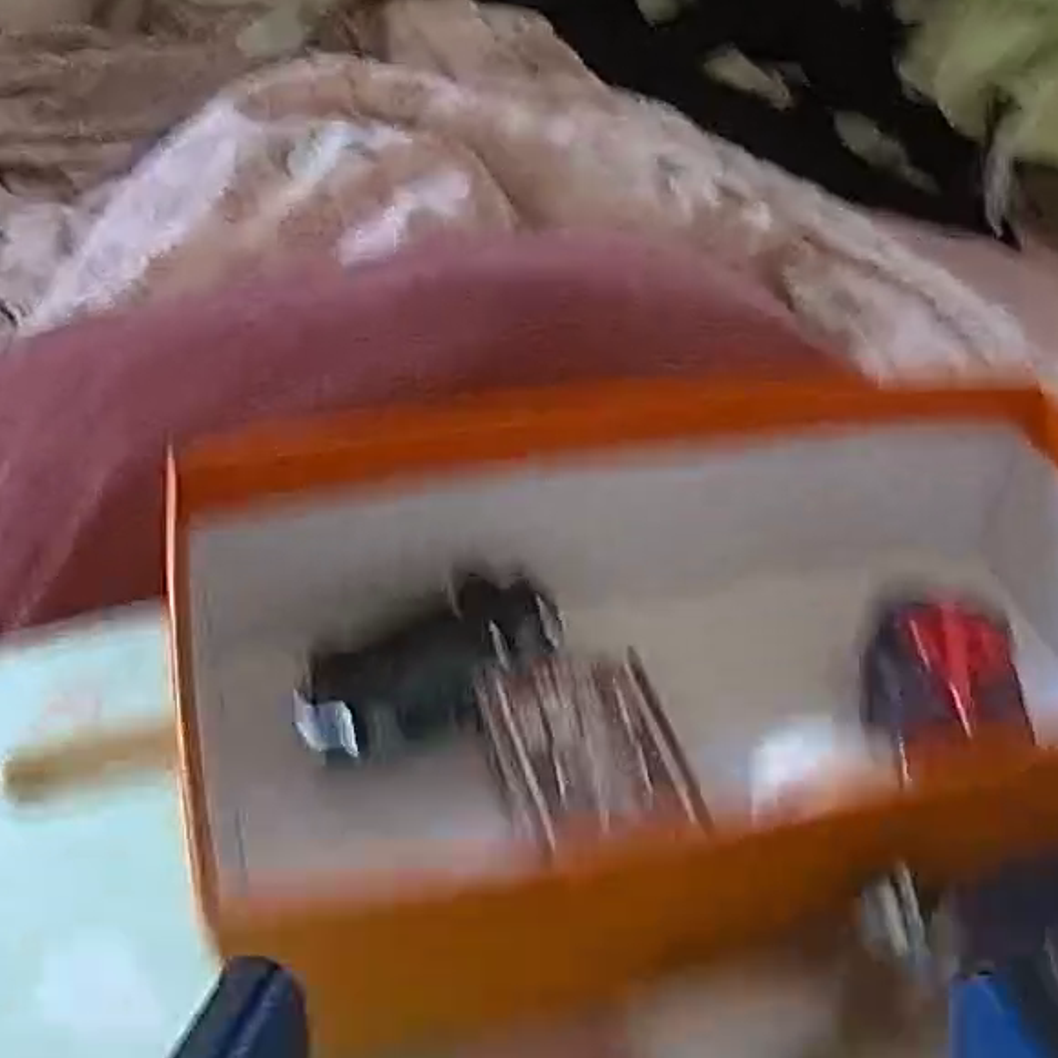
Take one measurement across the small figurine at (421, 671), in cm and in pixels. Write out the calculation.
Actual size ≈ 6.8 cm
Opposite edges: (303, 736), (550, 601)
Size in pixels = √((550 − 303)² + (736 − 601)²) = 281 px
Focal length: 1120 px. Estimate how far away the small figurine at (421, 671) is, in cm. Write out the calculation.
Distance from the camera = focal length × actual size ÷ size in pixels = 1120 × 6.8 ÷ 281 = 27.1 cm
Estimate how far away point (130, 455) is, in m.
0.313
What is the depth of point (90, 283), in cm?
55.0
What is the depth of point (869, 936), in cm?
20.6
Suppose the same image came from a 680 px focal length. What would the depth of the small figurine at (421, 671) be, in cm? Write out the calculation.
Distance from the camera = focal length × actual size ÷ size in pixels = 680 × 6.8 ÷ 281 = 16.5 cm
